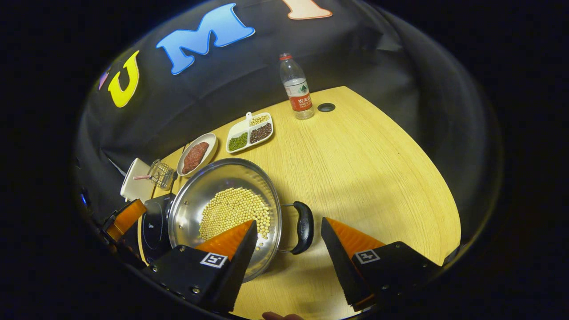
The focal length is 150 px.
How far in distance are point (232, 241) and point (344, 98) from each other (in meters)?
0.498

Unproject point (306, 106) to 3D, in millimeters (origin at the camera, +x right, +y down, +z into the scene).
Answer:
(54, -170, 346)

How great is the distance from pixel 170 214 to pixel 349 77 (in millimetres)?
735

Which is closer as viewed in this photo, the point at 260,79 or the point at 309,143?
the point at 309,143

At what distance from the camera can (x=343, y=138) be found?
0.289 meters

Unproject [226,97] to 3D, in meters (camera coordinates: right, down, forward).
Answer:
(-0.213, -0.273, 0.435)

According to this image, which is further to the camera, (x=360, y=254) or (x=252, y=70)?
(x=252, y=70)

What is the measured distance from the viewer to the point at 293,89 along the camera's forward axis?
11.96 inches

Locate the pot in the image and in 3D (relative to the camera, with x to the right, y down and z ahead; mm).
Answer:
(209,186), at (-168, 57, 278)

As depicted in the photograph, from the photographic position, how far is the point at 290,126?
38.0cm

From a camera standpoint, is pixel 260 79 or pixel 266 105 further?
pixel 266 105

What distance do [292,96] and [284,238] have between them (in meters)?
0.350

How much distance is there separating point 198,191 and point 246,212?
0.423 ft

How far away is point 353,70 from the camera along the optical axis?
0.385 m

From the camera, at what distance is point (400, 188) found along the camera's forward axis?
0.177 metres

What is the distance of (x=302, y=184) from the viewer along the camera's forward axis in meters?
0.253

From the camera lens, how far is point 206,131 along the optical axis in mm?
539

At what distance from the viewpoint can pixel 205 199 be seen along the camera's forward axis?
0.273 m

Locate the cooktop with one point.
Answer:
[155, 226]
